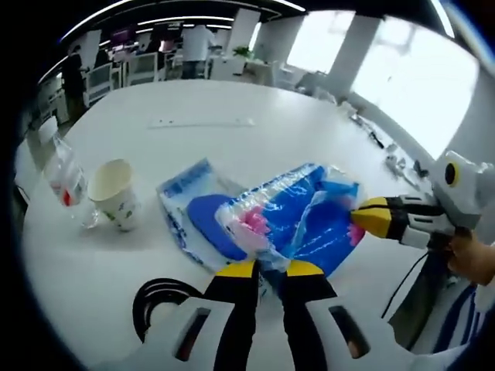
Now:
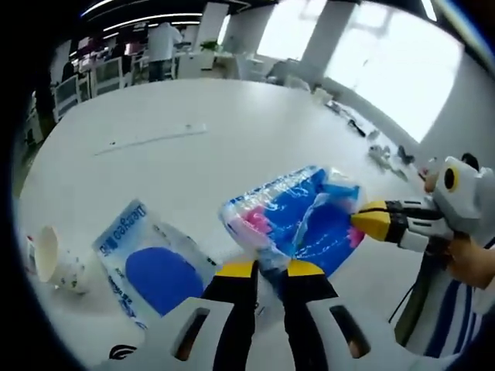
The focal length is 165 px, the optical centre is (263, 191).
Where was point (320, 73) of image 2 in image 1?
[347, 87]
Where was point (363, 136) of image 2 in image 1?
[382, 148]
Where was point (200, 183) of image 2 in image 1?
[252, 160]
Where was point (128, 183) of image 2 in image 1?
[189, 152]
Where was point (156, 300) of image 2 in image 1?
[213, 233]
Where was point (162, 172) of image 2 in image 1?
[220, 148]
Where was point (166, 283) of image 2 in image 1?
hidden
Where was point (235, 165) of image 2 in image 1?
[278, 152]
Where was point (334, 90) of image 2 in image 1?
[359, 104]
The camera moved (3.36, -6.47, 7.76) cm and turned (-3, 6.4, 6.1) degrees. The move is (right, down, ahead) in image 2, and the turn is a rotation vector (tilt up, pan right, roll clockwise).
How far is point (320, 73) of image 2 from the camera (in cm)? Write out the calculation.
Same point in image 1: (347, 87)
Lens distortion: too large to triangulate
Estimated depth: about 192.2 cm
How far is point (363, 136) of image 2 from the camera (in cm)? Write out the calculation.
Same point in image 1: (382, 148)
Lens distortion: too large to triangulate
Estimated depth: about 75.6 cm
